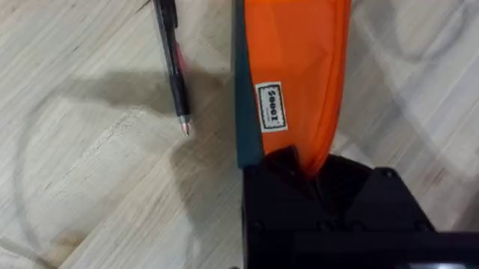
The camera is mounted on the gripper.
1. I'm curious how long the small white label is. Measure in cm. Round it.
3 centimeters
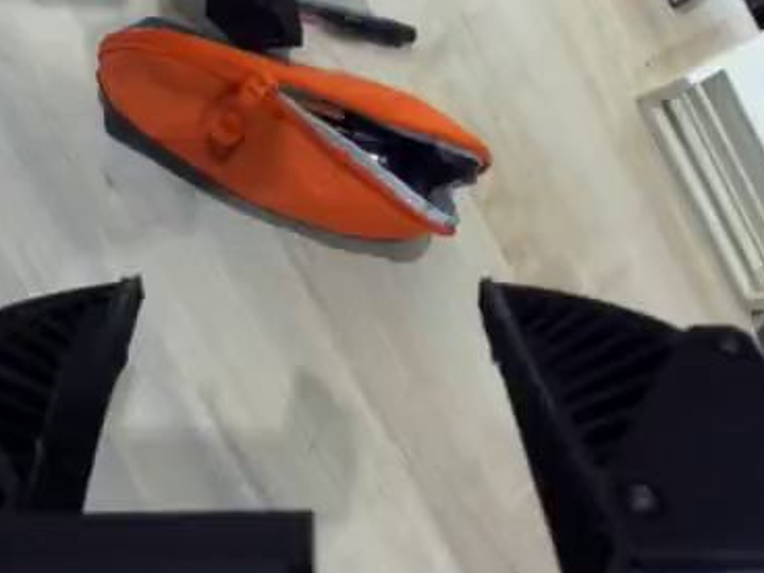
2. I'm curious how long the orange bag is. Measure in cm. Round it.
21 centimeters
